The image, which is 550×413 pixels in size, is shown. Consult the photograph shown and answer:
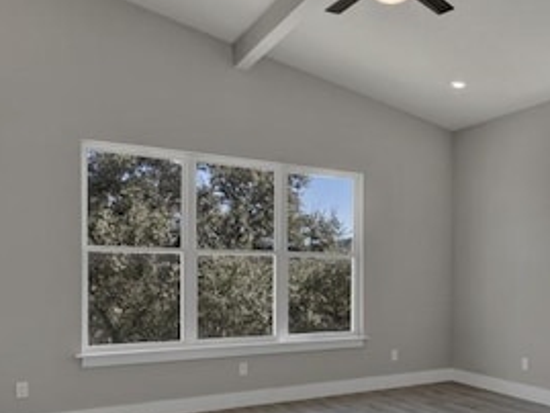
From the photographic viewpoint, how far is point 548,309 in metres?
5.09

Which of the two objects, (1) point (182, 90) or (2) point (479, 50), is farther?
(1) point (182, 90)

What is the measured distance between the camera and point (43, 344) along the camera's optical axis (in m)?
4.81

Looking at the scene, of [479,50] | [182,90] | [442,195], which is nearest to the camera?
[479,50]

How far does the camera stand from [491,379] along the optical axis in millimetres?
5701

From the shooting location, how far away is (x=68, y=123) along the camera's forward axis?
200 inches

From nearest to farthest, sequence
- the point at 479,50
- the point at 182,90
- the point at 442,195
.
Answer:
the point at 479,50
the point at 182,90
the point at 442,195

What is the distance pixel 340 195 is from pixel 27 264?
2.90 m

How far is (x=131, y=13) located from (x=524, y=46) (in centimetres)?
324

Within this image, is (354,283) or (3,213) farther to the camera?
(354,283)

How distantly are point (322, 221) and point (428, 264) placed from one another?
1376 mm

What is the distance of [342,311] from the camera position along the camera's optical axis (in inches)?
236

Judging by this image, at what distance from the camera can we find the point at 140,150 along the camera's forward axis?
5.30 meters

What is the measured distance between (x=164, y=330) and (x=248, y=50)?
99.3 inches

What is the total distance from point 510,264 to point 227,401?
10.2ft

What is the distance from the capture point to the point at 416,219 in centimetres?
634

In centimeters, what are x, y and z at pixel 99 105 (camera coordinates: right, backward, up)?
(-135, -517, 78)

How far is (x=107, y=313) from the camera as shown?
5097 millimetres

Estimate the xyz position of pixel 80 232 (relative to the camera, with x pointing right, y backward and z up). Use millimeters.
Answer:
(-1482, -5008, -239)

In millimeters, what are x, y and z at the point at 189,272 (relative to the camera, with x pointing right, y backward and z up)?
(-713, -5351, -616)

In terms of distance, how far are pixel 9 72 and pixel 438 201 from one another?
165 inches

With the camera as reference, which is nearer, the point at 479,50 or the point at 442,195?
the point at 479,50

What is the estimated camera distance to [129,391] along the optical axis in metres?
4.99
